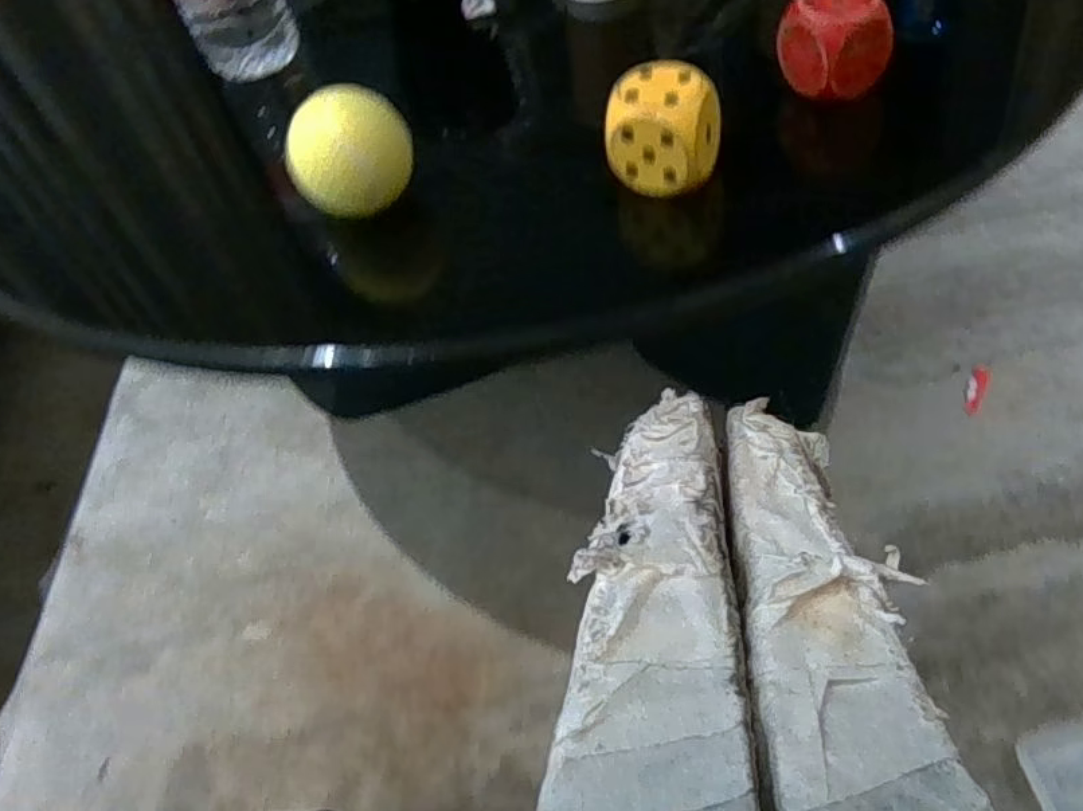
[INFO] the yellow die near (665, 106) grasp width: 6.1 cm.
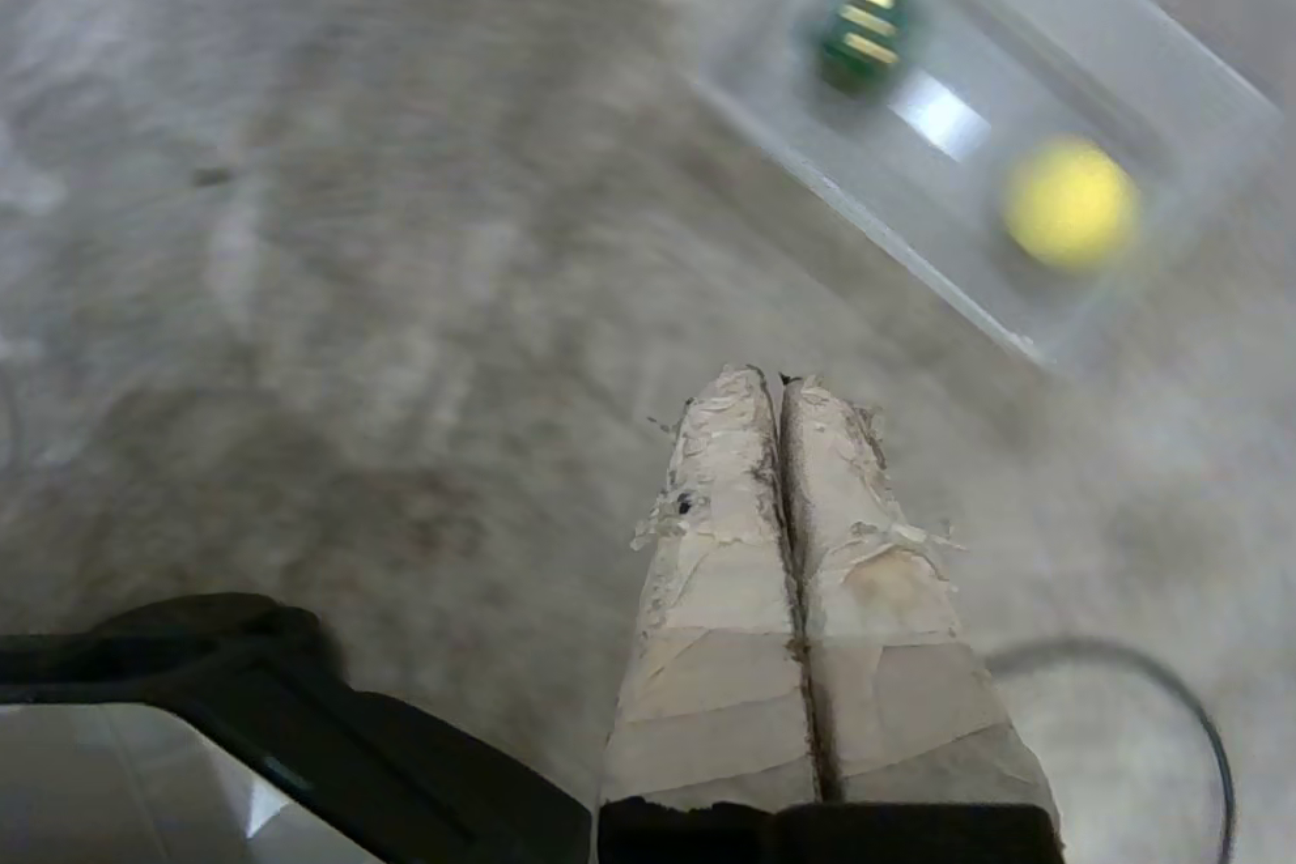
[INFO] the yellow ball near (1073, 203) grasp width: 7.3 cm.
